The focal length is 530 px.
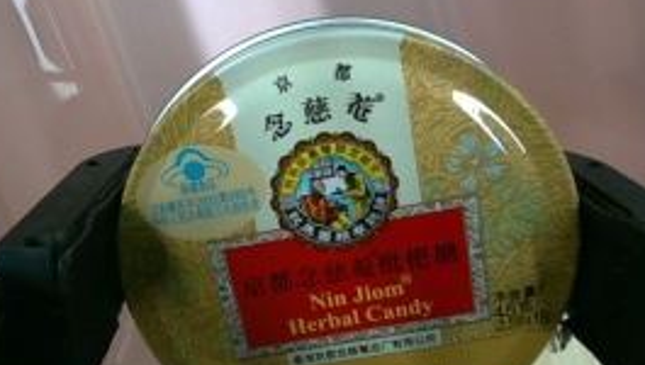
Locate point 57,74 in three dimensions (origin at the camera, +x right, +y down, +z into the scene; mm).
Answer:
(-117, -48, 222)

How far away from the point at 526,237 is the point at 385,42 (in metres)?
0.03

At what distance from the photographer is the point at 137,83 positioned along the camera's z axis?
227mm

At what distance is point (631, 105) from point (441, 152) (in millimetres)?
88

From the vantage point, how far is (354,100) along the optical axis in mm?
66

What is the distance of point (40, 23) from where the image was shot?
21.5cm

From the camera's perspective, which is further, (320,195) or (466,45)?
(466,45)

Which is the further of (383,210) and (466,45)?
(466,45)

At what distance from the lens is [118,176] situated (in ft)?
0.25

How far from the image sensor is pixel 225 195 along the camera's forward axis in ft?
0.23

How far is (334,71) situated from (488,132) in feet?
0.07

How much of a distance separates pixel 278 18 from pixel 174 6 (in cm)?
4.5

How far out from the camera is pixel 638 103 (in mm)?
130

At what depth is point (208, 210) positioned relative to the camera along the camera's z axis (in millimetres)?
70

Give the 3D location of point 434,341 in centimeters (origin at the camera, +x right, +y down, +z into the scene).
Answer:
(1.5, 2.2, 7.7)

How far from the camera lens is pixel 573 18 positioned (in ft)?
0.48

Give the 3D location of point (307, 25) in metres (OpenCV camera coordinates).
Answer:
(-0.002, -0.020, 0.066)

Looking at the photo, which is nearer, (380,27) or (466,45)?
(380,27)

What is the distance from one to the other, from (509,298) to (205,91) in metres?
0.05

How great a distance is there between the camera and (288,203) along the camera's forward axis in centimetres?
7.0
